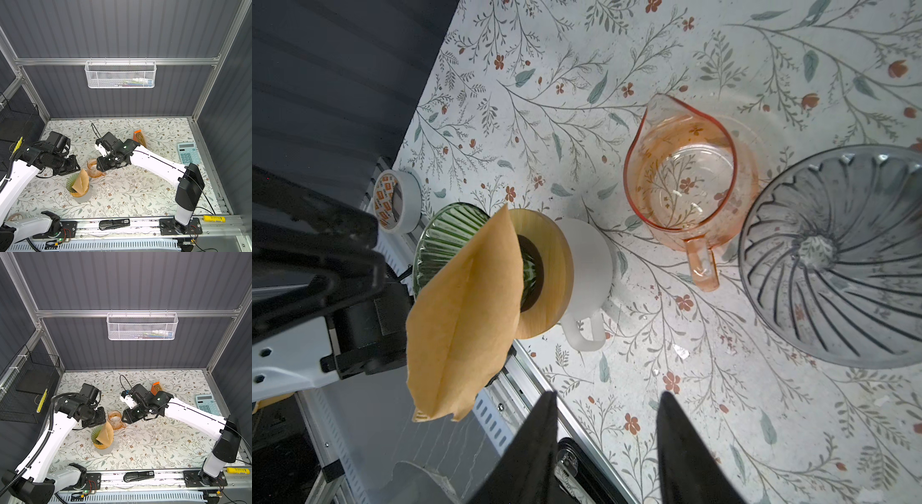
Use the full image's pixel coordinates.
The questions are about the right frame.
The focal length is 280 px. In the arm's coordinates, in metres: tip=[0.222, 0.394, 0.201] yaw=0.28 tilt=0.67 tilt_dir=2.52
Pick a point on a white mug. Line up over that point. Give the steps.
White mug: at (589, 269)
Spot straight below the gripper: (694, 311)
Gap right in the picture ~ -0.089 m
Gap up in the picture ~ 0.037 m
Picture right, in the arm's axes = (cos(yaw), sin(yaw)) = (cos(0.28), sin(0.28)) = (0.961, 0.276)
Picture up, in the arm's axes = (-sin(yaw), cos(yaw)) = (-0.276, 0.961)
Move = gap right * picture right + gap up * picture up = -0.089 * (0.961, 0.276) + 0.037 * (-0.276, 0.961) = (-0.096, 0.011) m
Goal = tip + move = (0.222, 0.394) + (-0.096, 0.011) = (0.126, 0.405) m
Length of the move = sqrt((-0.096)**2 + 0.011**2) = 0.097 m
Lined up to begin with (within 0.02 m)? 0.097 >= 0.02, so no
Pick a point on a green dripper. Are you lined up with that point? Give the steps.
Green dripper: at (446, 232)
Spot straight below the gripper: (694, 311)
Gap right in the picture ~ -0.149 m
Gap up in the picture ~ 0.064 m
Picture right, in the arm's axes = (cos(yaw), sin(yaw)) = (cos(0.28), sin(0.28)) = (0.961, 0.276)
Picture up, in the arm's axes = (-sin(yaw), cos(yaw)) = (-0.276, 0.961)
Move = gap right * picture right + gap up * picture up = -0.149 * (0.961, 0.276) + 0.064 * (-0.276, 0.961) = (-0.161, 0.020) m
Goal = tip + move = (0.222, 0.394) + (-0.161, 0.020) = (0.061, 0.414) m
Length of the move = sqrt((-0.161)**2 + 0.020**2) = 0.162 m
Lined up (within 0.02 m)? 0.162 >= 0.02, so no
